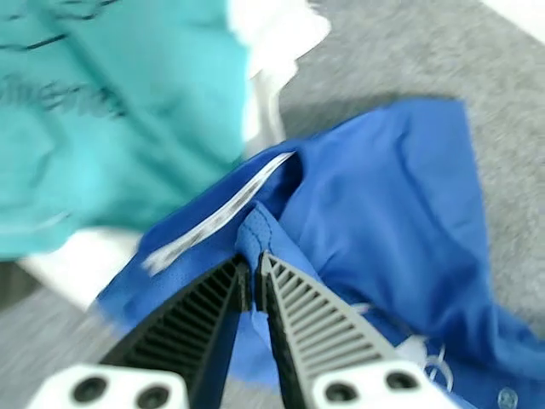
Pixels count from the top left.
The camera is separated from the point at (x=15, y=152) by 21 centimeters.
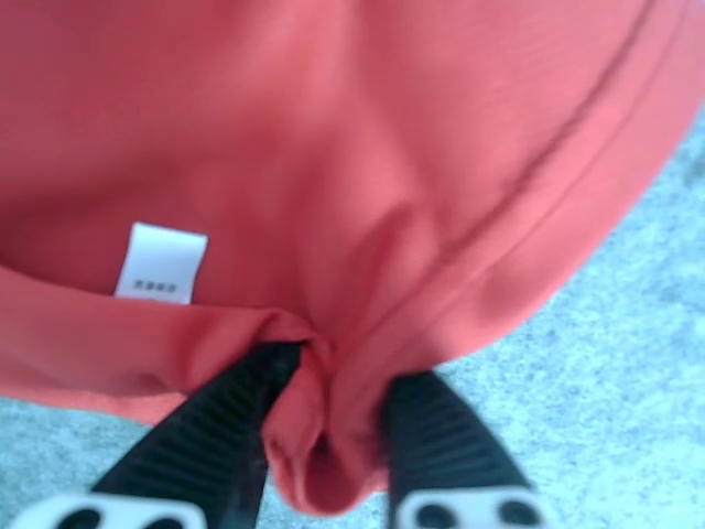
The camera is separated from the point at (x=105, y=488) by 8 centimeters.
